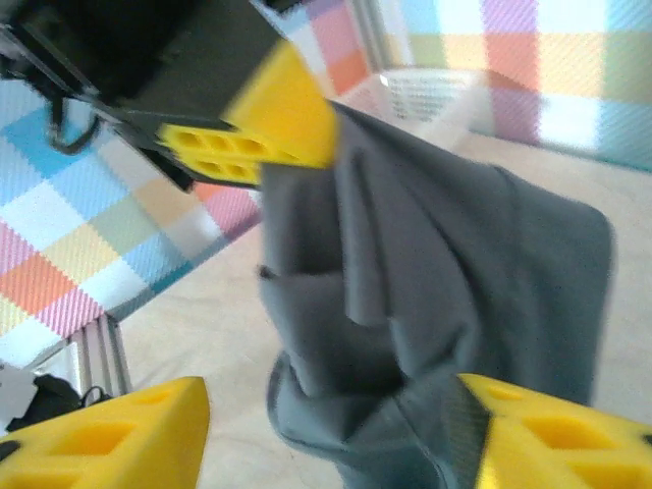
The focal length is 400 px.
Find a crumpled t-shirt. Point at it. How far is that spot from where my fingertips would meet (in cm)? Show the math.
Where the fingertips would meet: pixel (327, 396), depth ≈ 9.3 cm
Crumpled t-shirt: pixel (438, 265), depth ≈ 14.7 cm
Ahead = object depth − fingertip depth = 14.7 − 9.3 = 5.4 cm
Right of the fingertips ≈ 4.1 cm
Down from the fingertips ≈ -2.8 cm
Total distance = √(ahead² + right² + down²) = √(5.4² + 4.1² + (-2.8)²) = 7.3 cm
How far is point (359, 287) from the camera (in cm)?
13.7
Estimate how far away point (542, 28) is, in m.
0.524
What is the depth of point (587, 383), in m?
0.160
